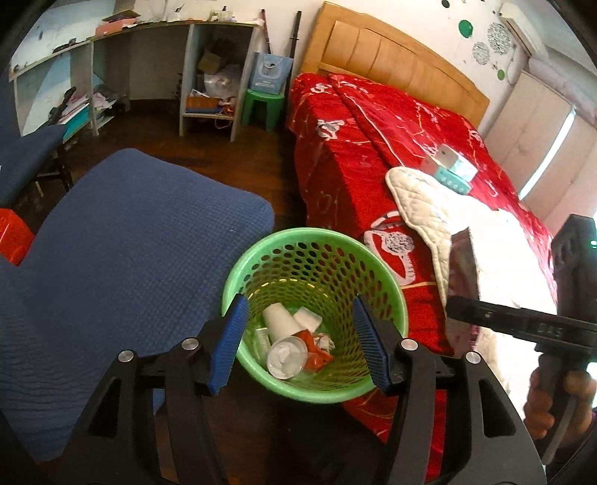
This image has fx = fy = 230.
<question>Guess how far the spot at <382, 221> is from the lens.</question>
<answer>444 millimetres.</answer>
<question>Guess how far the blue chair seat seen at <123, 254> is from the lens.</question>
<answer>260 millimetres.</answer>
<question>Guess how far the spot at <353, 381> is from the lens.</question>
<answer>269 millimetres.</answer>
<question>Guess how far the basket seen at <396, 299> is from the lens.</question>
<answer>334 millimetres.</answer>
<question>Guess how far the spot at <329, 76> is from the lens.</question>
<answer>1208 millimetres.</answer>
<question>Guess how far the spot at <157, 347> is from the lens.</question>
<answer>213 millimetres.</answer>
<question>Say how far the spot at <382, 221> is from the spot at <346, 291>.</question>
<answer>157 millimetres.</answer>
<question>At what distance from the camera does the spot at <346, 291> appear?</question>
<answer>441 millimetres.</answer>
